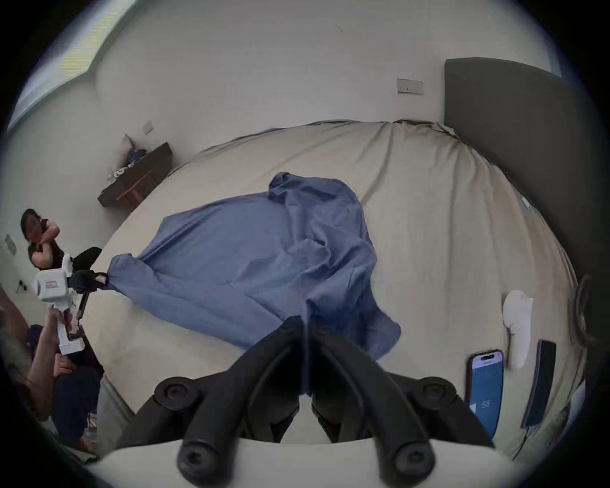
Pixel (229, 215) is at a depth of 0.447 m.
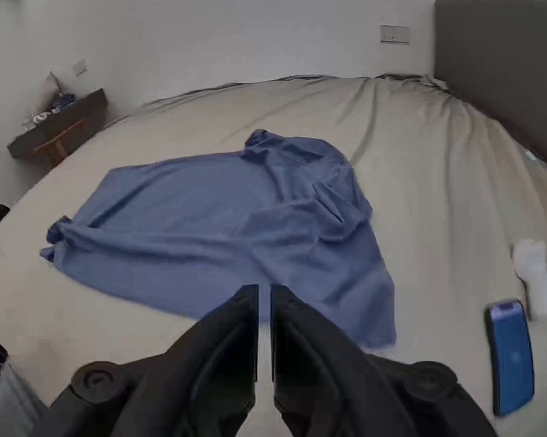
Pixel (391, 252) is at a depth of 0.290 m.
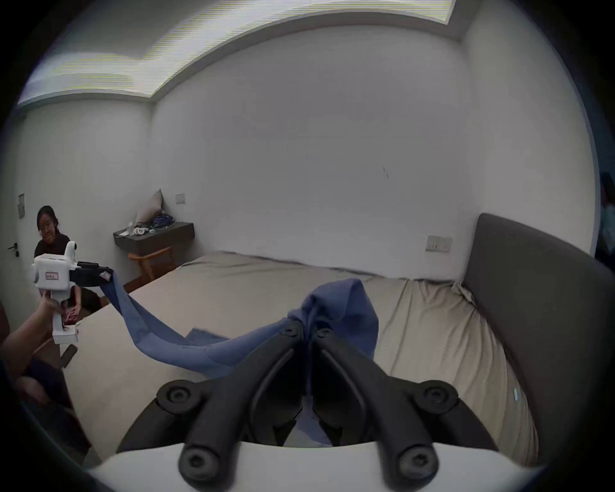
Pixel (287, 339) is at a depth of 0.086 m.
